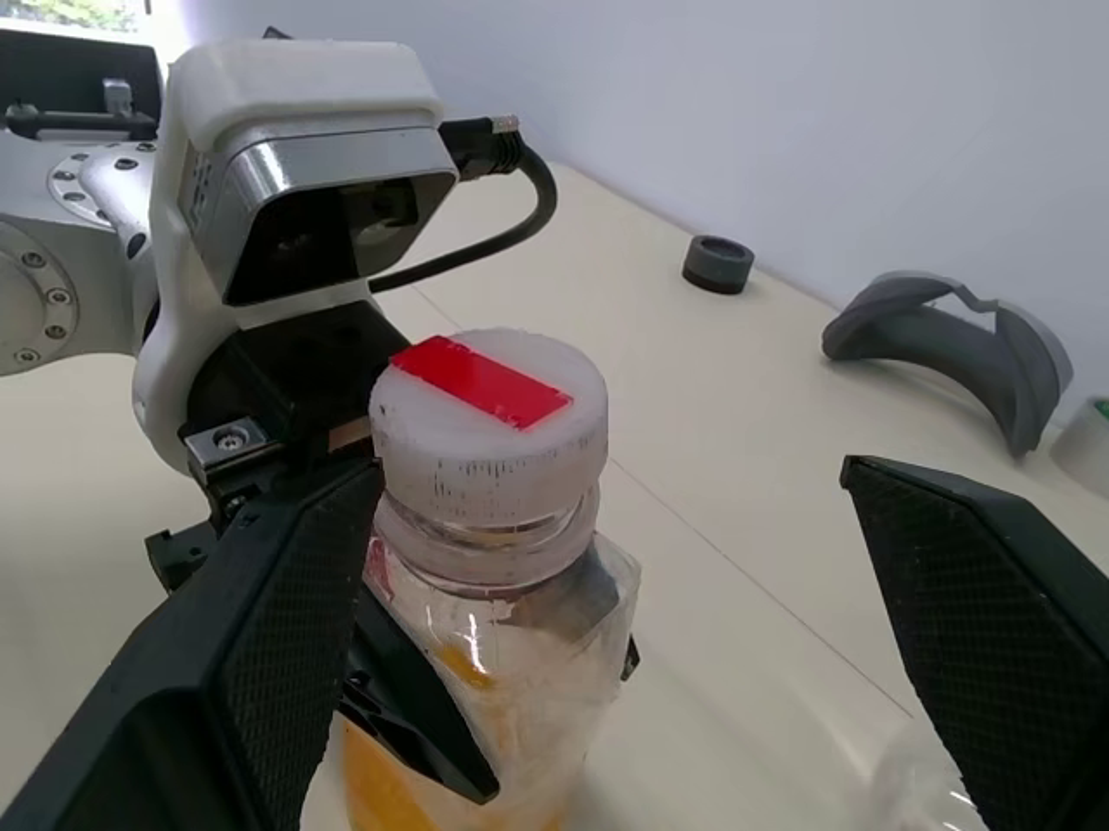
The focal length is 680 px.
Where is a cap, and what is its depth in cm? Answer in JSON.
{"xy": [468, 463], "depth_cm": 10.3}
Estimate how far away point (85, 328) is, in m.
0.20
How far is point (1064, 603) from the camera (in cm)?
6.2
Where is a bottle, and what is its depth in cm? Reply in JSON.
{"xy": [491, 563], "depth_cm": 11.5}
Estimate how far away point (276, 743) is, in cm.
6.6
